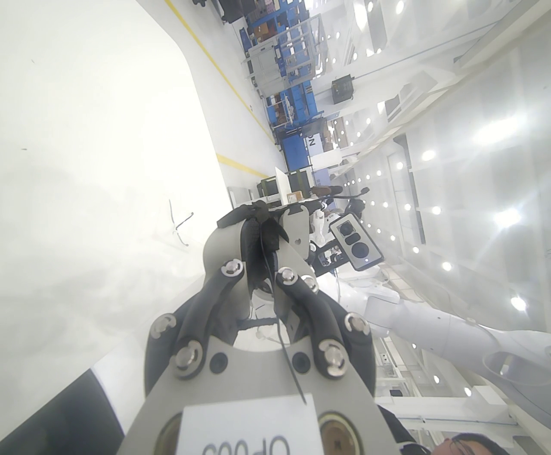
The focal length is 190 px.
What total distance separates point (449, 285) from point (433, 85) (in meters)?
4.239

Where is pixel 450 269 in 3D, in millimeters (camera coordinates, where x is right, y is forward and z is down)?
(4008, 4137, 933)

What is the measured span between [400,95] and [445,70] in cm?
92.8

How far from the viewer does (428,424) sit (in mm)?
3400

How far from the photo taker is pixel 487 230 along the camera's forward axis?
133.16 inches

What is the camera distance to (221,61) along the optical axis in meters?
2.894

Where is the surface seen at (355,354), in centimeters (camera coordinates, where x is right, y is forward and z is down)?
(3.0, 6.4, 4.3)

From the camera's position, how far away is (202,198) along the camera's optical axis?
48.0 cm

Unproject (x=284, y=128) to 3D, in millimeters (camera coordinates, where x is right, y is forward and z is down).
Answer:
(591, 5729, -2923)

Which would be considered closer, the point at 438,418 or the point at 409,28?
the point at 438,418

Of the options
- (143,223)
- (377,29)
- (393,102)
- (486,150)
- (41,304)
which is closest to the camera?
(41,304)

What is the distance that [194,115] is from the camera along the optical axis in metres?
0.531

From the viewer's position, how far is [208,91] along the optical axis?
2271 mm

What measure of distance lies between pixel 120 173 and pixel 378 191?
22.673 ft

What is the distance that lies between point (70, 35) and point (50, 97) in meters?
0.114

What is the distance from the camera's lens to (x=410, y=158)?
4.872m

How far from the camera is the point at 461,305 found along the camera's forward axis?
3979mm

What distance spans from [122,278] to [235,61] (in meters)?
4.640

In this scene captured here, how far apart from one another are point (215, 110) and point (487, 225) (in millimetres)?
4857

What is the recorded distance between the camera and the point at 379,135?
5389 mm

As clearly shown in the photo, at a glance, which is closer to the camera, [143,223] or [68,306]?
[68,306]

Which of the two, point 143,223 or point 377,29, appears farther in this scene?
point 377,29

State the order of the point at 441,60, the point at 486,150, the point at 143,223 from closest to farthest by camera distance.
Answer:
the point at 143,223, the point at 486,150, the point at 441,60
